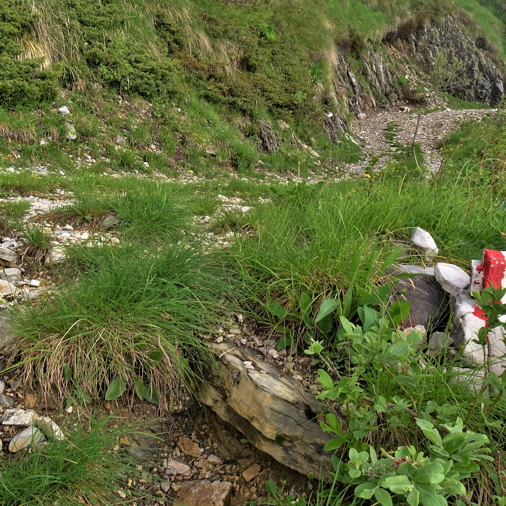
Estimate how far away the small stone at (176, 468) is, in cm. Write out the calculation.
Endpoints: (166, 466), (190, 469)
Physical size ≈ 14.1 cm
Apparent size = √((190 - 166)² + (469 - 466)²) = 24 px
Focal length ≈ 420 px
Depth = focal length · physical size / apparent size = 420 · 14.1 / 24 = 246.8 cm
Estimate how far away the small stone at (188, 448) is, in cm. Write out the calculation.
Endpoints: (177, 440), (201, 455)
Physical size ≈ 16.8 cm
Apparent size = √((201 - 177)² + (455 - 440)²) = 28 px
Depth = focal length · physical size / apparent size = 420 · 16.8 / 28 = 252.0 cm
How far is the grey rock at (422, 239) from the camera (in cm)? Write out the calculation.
Endpoints: (411, 235), (438, 250)
Physical size ≈ 26.1 cm
Apparent size = √((438 - 411)² + (250 - 235)²) = 31 px
Depth = focal length · physical size / apparent size = 420 · 26.1 / 31 = 353.6 cm
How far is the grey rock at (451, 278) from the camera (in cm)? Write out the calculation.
Endpoints: (435, 277), (470, 277)
Physical size ≈ 25.5 cm
Apparent size = 470 - 435 = 35 px
Depth = focal length · physical size / apparent size = 420 · 25.5 / 35 = 306.0 cm
